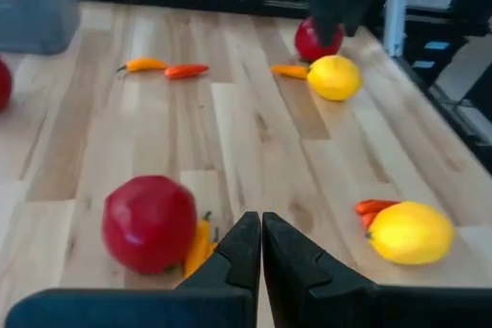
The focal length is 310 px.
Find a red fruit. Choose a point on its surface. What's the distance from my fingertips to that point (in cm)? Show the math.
Where the fingertips would meet: at (263, 228), depth ≈ 11.0 cm
Red fruit: at (149, 224), depth ≈ 19.6 cm
Ahead = object depth − fingertip depth = 19.6 − 11.0 = 8.6 cm
Right of the fingertips ≈ -6.4 cm
Down from the fingertips ≈ 1.3 cm
Total distance = √(ahead² + right² + down²) = √(8.6² + (-6.4)² + 1.3²) = 10.8 cm
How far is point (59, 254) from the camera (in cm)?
22.8
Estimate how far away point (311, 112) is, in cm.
38.5
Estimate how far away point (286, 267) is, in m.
0.071
